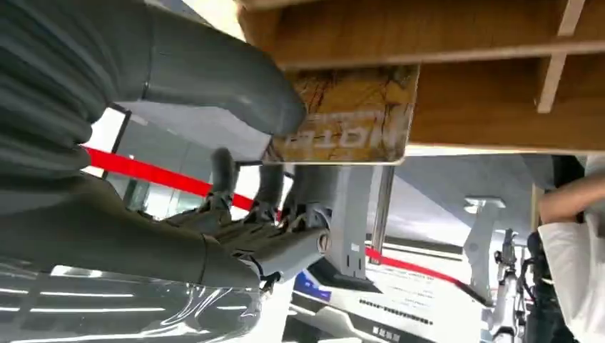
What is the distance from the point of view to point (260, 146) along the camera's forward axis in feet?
10.891

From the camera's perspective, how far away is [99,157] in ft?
2.781

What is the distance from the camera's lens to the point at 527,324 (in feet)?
5.138

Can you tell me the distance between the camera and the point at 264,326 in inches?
147.85

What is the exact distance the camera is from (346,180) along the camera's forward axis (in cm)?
142.7
